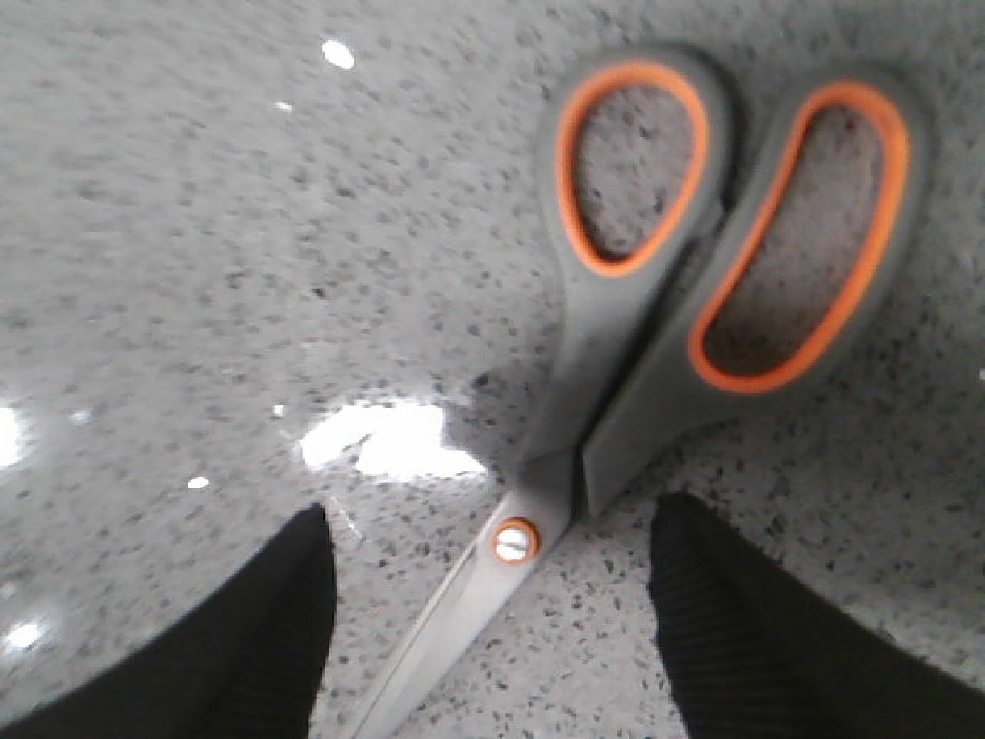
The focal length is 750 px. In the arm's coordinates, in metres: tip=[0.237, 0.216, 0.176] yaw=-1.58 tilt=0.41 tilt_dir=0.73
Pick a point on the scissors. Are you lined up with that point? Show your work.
Scissors: at (634, 384)
Spot straight below the gripper: (564, 484)
Offset right in the image ≈ 0.016 m
Offset up in the image ≈ 0.022 m
Image right, in the arm's axes = (cos(yaw), sin(yaw)) = (cos(-1.58), sin(-1.58)) = (-0.009, -1.000)
Image up, in the arm's axes = (-sin(yaw), cos(yaw)) = (1.000, -0.009)
Move = offset right × image right + offset up × image up = 0.016 × (-0.009, -1.000) + 0.022 × (1.000, -0.009) = (0.022, -0.016) m
New position = tip + move = (0.237, 0.216) + (0.022, -0.016) = (0.259, 0.200) m
Distance to move = √(0.022² + (-0.016)²) = 0.027 m
Lined up (within 0.02 m)? 0.027 ≥ 0.02, so no
